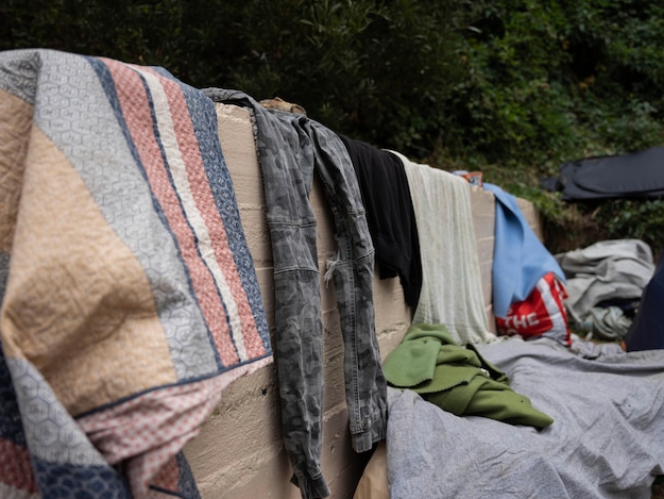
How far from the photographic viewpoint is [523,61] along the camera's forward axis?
755cm

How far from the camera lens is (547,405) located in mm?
2374

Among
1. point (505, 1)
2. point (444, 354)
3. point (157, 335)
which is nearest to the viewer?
point (157, 335)

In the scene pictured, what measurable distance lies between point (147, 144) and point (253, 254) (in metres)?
0.57

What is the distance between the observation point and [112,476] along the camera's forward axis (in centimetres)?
83

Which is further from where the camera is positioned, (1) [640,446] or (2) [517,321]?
(2) [517,321]

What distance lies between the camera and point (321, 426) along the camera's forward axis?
175 cm

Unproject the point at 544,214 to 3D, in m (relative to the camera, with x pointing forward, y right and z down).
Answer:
(5.91, 2.15, -0.35)

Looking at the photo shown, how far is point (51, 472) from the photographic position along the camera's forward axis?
0.82 meters

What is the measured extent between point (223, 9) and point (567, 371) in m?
3.27

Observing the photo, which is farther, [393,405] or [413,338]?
[413,338]

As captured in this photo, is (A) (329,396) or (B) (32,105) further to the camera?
(A) (329,396)

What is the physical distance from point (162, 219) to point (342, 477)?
1.41 meters

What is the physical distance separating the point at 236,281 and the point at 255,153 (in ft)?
1.82

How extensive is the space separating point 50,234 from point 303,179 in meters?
1.01

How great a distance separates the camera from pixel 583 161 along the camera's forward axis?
6.46m

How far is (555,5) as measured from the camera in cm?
801

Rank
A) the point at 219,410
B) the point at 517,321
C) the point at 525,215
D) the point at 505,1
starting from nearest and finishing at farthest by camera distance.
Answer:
the point at 219,410 < the point at 517,321 < the point at 525,215 < the point at 505,1

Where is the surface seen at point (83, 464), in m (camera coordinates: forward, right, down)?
(0.81, -0.33, 0.29)

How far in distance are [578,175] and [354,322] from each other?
16.6 ft

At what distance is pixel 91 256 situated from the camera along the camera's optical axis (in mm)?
893

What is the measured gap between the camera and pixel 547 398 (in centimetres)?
243

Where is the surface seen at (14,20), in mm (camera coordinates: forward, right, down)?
(4329, -2222, -1599)
